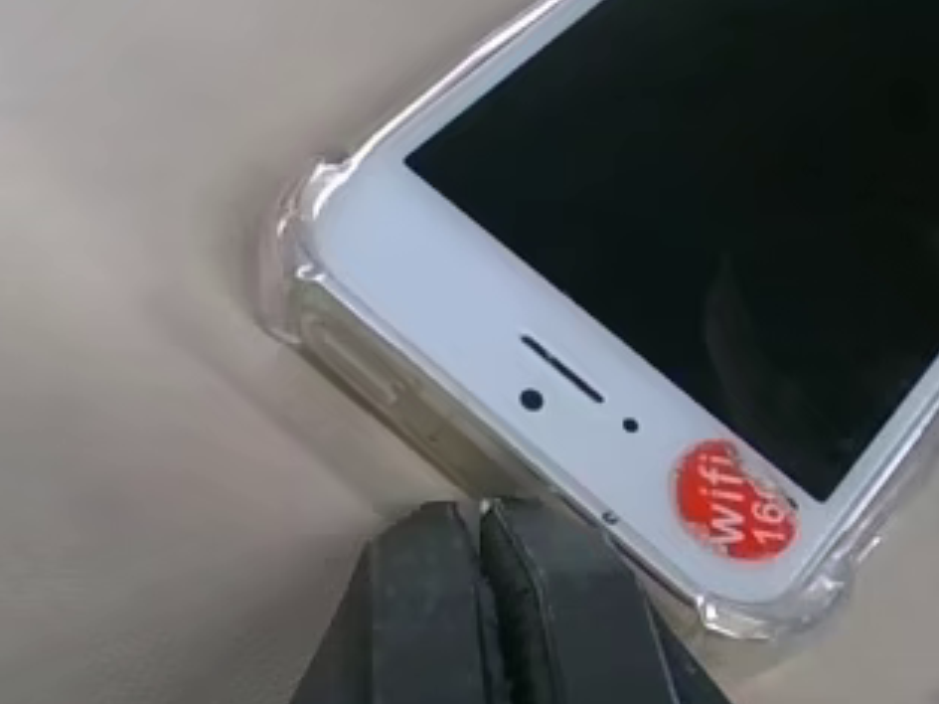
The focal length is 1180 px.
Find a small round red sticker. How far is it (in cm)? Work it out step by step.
Location: (734, 514)
Edges: (683, 458), (778, 553)
Size in pixels = √((778 − 683)² + (553 − 458)²) = 134 px
Real size ≈ 1.2 cm
Depth = focal length × real size ÷ size in pixels = 1180 × 1.2 ÷ 134 = 10.6 cm
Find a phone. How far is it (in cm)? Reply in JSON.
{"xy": [702, 249], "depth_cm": 11.4}
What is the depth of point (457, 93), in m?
0.116
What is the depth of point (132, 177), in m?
0.115
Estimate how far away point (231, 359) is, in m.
0.111
